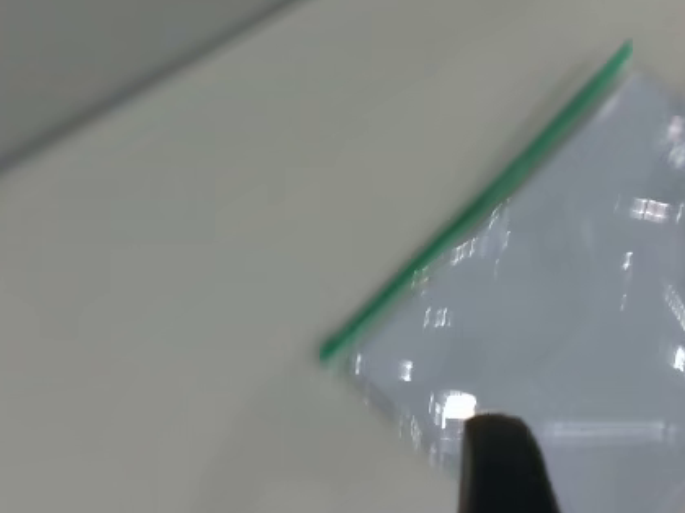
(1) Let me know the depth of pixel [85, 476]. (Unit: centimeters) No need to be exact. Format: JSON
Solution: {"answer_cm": 64}
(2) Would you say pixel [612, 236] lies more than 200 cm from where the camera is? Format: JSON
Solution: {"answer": false}
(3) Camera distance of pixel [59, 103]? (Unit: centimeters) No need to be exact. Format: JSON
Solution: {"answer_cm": 68}
